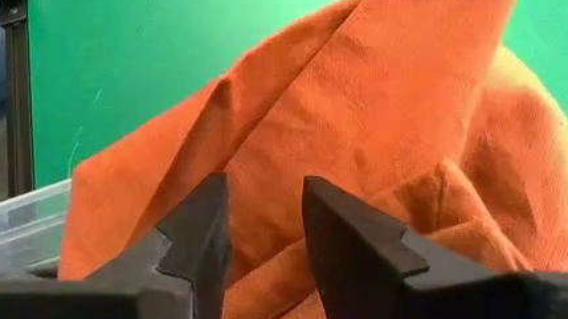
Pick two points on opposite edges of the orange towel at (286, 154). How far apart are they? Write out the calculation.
Actual size ~ 12.7 cm
Edge pixels: (68, 225), (533, 75)
Apparent size = sqrt((533 - 68)**2 + (225 - 75)**2) = 489 px
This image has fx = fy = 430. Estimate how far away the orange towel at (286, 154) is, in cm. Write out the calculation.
Distance = focal length * actual size / apparent size = 430 * 12.7 / 489 = 11.2 cm
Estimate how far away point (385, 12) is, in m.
0.101
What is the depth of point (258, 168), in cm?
10.9
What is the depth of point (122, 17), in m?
0.339
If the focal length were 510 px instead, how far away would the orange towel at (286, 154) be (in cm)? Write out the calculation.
Distance = focal length * actual size / apparent size = 510 * 12.7 / 489 = 13.2 cm
